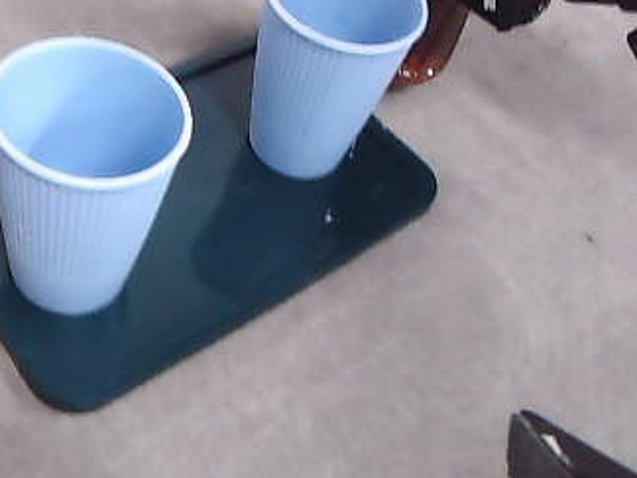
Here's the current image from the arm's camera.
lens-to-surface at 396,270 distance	495 mm.
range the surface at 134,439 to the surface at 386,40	247 mm.
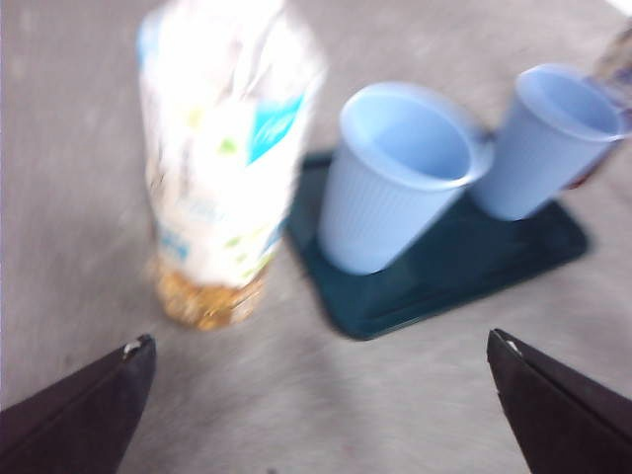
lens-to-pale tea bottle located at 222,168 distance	162 mm.
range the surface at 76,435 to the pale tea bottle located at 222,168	98 mm.
